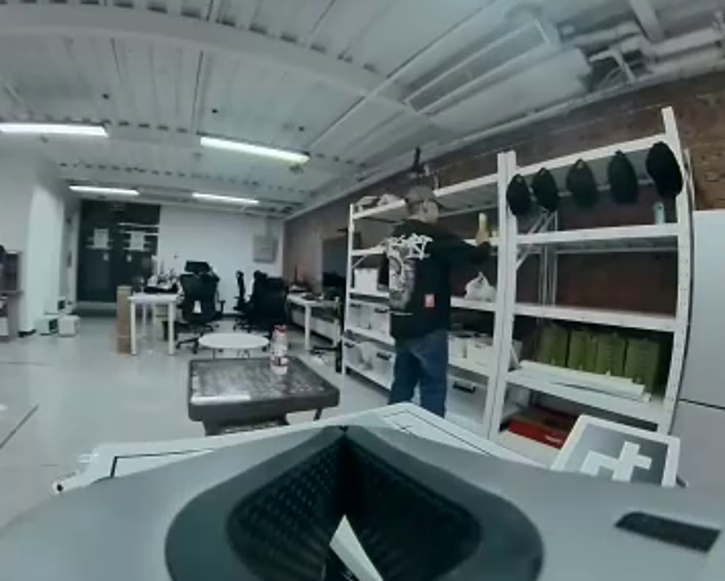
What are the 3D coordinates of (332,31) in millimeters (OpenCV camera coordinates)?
(-193, -1897, 1839)

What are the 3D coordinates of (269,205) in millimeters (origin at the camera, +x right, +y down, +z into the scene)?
(-1740, -1599, 5493)

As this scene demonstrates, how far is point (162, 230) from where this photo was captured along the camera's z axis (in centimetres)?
502.6

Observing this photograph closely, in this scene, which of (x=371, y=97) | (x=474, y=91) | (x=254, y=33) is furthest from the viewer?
(x=371, y=97)

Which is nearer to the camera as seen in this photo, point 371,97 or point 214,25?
point 214,25

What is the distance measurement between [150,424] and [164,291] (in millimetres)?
3040

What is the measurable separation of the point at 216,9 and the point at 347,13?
0.898 meters

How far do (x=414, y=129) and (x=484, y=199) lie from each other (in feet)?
5.110

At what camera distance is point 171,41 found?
4.953 ft

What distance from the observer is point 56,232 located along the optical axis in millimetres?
4056

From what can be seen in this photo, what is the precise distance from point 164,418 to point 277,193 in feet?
14.454

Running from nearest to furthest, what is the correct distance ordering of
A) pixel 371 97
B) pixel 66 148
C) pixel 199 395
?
pixel 199 395 → pixel 371 97 → pixel 66 148

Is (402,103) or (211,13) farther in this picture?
(402,103)

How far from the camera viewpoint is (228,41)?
1669mm

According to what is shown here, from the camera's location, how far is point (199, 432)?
6.546 ft

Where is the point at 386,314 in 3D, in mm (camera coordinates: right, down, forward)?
(222, 223, 2900)

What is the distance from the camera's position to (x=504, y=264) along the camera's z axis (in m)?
1.877

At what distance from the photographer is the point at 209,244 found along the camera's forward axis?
208.76 inches

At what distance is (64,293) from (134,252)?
1731 mm

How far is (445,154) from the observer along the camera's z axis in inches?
125.02

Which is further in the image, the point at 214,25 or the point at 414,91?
the point at 414,91

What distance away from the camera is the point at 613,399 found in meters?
1.195

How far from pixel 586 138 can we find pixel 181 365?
14.993 ft
